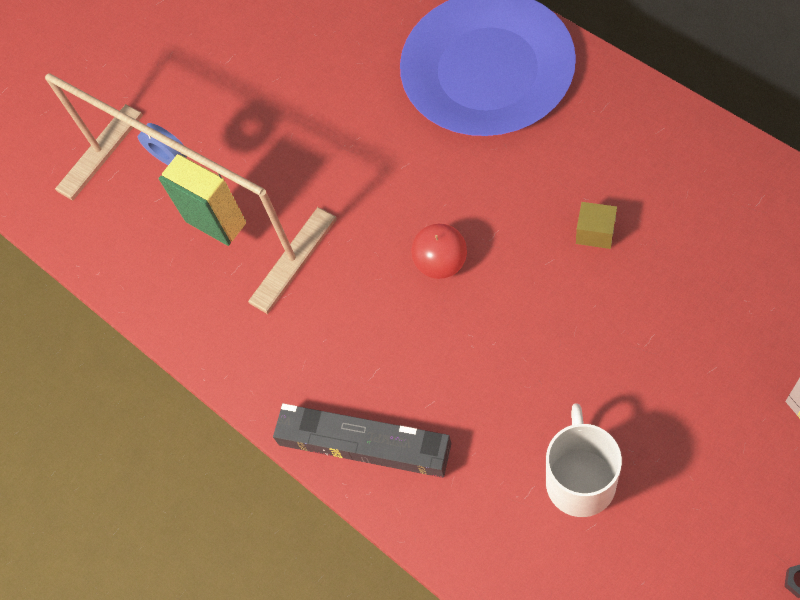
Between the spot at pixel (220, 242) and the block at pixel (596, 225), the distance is 0.50 m.
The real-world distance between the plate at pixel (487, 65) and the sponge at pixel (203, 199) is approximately 0.47 m.
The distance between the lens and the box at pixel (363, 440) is 1.32 m.
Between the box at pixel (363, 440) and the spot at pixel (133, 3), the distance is 0.80 m.
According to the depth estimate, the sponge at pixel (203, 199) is 1.34 m from the camera.
